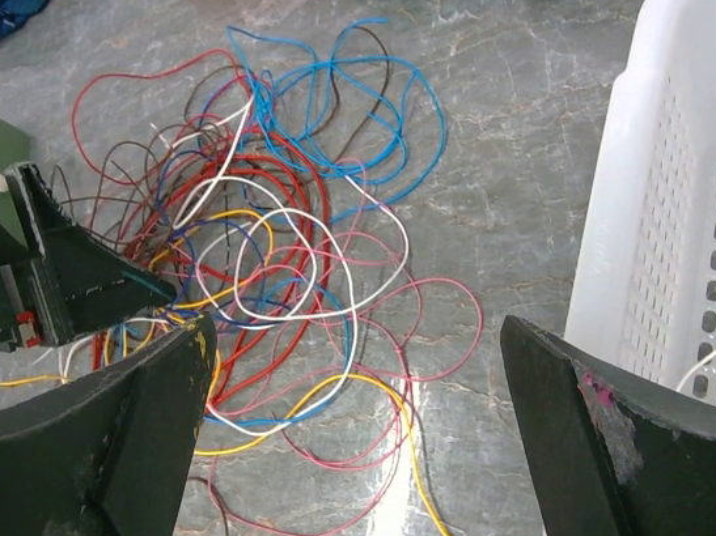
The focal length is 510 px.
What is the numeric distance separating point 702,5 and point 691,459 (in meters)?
0.209

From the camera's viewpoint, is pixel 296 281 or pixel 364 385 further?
pixel 296 281

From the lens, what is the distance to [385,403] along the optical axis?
30.7 cm

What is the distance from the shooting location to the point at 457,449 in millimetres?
283

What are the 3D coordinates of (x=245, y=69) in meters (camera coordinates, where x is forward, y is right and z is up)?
(0.446, -0.099, 0.174)

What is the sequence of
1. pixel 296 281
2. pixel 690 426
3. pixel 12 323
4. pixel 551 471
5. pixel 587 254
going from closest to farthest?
pixel 690 426 → pixel 551 471 → pixel 587 254 → pixel 12 323 → pixel 296 281

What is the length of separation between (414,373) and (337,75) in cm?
23.9

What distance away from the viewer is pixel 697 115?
23.9 centimetres

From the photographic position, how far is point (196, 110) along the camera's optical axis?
0.458m

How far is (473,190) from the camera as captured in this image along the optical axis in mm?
323

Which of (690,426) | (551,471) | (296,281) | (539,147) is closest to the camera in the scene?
(690,426)

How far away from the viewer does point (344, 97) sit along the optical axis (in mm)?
389

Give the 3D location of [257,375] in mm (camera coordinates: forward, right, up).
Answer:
(348, -68, -73)

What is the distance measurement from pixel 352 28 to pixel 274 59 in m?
0.074

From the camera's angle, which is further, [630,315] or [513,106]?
[513,106]

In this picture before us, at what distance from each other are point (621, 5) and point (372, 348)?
10.53 inches

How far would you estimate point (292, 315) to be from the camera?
1.148 ft

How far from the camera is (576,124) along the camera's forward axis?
1.004ft

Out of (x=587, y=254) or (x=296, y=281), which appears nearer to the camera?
(x=587, y=254)

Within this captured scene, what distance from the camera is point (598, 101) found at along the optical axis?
0.999ft

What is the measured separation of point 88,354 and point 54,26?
0.438 meters

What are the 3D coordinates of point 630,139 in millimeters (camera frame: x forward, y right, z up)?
(187, 101, 48)

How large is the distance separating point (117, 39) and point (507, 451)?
558mm
